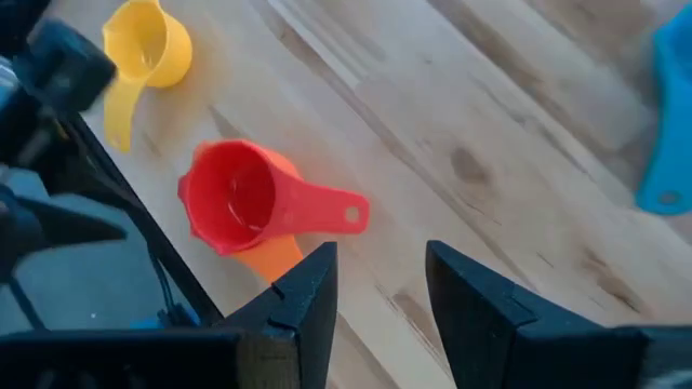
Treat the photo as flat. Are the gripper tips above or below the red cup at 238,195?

below

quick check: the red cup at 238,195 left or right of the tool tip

left

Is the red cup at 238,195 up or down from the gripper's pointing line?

down

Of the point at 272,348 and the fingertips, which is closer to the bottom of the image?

the point at 272,348

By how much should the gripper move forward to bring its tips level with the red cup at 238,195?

17.7 cm

